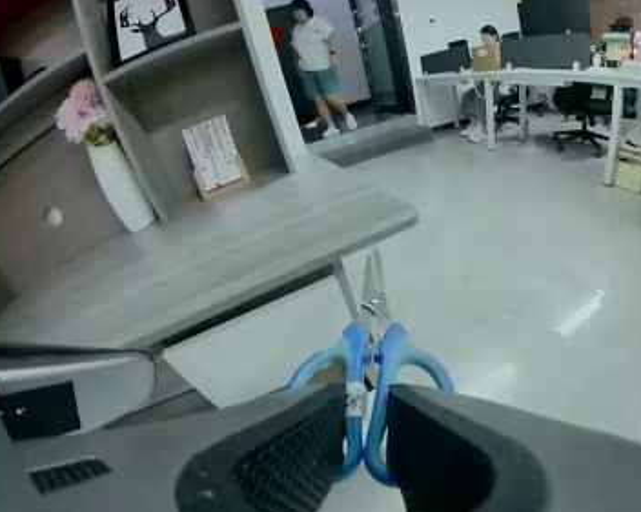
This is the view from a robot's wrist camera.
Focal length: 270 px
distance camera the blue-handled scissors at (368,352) Somewhere near 5.2 inches.
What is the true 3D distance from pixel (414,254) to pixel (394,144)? Roughly 84.7 inches in a straight line.
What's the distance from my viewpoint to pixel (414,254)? The camera is 53.2 inches from pixel (414,254).
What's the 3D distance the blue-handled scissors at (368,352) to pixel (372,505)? About 29.1 inches apart.
